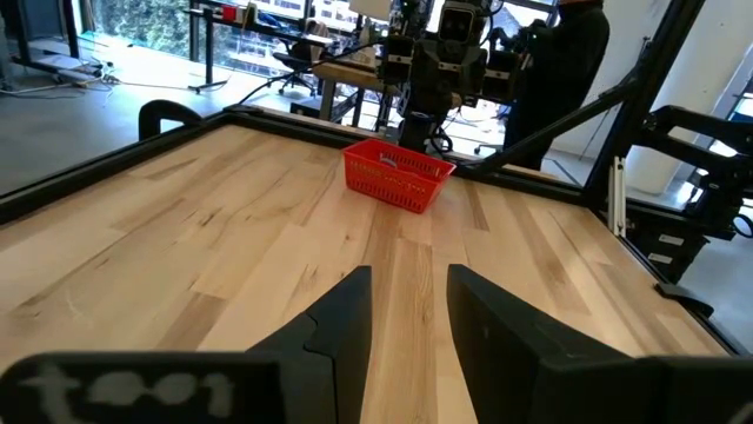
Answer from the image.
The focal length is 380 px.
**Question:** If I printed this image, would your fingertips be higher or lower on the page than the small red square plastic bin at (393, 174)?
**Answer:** In the image, the fingertips appear lower than the small red square plastic bin at (393, 174).

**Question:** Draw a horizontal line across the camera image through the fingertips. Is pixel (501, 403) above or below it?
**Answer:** Pixel (501, 403) appears below the fingertips in the camera image.

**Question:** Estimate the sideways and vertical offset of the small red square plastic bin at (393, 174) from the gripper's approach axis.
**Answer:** Move the gripper 0.9 centimeters right and 7.2 centimeters down.

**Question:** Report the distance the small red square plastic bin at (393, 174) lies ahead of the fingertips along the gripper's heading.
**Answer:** Estimated 42.6 centimeters.

